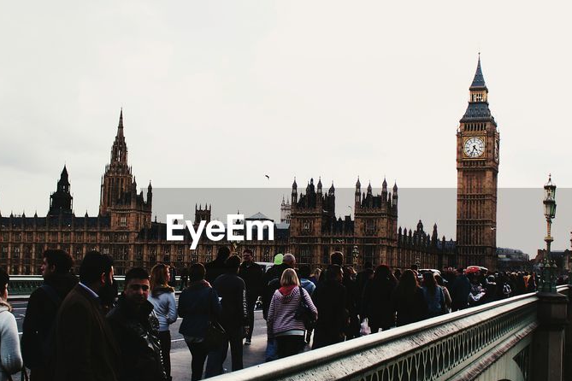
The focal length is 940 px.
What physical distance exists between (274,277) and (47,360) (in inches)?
400

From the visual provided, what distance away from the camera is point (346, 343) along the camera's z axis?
6.92 metres

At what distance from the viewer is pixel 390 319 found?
1397 cm

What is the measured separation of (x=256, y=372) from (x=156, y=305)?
241 inches

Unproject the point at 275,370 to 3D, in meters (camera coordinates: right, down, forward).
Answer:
(-0.06, 0.98, 5.07)

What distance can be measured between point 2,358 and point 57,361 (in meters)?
0.56

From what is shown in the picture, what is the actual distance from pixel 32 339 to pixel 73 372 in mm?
1236

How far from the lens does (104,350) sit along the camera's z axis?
5.36m

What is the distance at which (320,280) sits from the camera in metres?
12.7

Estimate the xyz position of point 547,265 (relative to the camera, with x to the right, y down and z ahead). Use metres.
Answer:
(8.14, 2.33, 28.99)

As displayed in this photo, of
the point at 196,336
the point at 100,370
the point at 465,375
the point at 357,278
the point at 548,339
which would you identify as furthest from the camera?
the point at 548,339

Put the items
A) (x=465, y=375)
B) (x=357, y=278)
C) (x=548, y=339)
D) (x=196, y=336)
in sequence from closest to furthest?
(x=196, y=336)
(x=465, y=375)
(x=357, y=278)
(x=548, y=339)

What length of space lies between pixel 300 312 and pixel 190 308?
1367mm

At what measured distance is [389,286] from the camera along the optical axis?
14082 mm

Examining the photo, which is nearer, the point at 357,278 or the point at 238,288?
the point at 238,288

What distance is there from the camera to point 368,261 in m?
17.0

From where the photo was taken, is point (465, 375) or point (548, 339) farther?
point (548, 339)

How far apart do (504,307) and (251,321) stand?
18.2ft

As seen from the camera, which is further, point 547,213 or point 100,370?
point 547,213

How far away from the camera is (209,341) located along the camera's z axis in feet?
34.5

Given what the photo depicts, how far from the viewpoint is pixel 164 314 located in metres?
10.7

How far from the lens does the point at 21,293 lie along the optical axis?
31677 millimetres

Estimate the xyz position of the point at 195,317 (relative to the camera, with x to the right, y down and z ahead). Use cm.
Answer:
(-103, 145, 1069)
